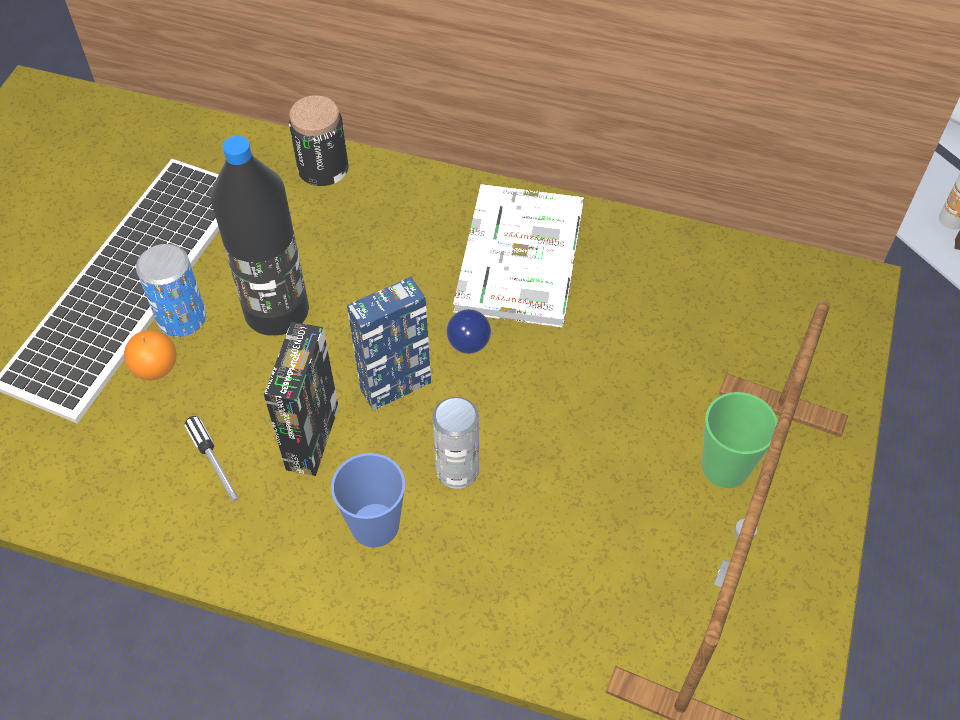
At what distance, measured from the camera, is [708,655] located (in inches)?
43.06

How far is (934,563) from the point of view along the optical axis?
218.1 cm

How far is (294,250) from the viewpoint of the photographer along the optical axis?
4.736 ft

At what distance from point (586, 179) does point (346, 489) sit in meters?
0.79

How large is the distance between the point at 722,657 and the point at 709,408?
0.28 metres

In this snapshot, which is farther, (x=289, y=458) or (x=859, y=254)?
(x=859, y=254)

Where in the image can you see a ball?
(468, 331)

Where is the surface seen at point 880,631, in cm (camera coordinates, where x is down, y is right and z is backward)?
(49.7, 73.3, -210.6)

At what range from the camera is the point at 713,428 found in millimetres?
1363

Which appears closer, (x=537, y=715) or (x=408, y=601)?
(x=408, y=601)

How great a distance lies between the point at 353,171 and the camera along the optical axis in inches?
66.98

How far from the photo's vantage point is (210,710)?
2.03 meters

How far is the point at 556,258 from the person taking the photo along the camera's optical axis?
1.58 metres

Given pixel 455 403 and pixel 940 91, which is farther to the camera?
pixel 940 91

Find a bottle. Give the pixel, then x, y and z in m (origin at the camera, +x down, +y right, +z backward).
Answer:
(259, 240), at (-0.143, -0.263, -1.375)

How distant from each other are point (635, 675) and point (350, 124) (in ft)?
3.60

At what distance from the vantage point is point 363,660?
207.7cm

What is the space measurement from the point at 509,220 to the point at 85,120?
0.68 metres

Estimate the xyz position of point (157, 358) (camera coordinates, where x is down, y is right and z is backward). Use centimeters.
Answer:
(-0.2, -40.8, -145.4)
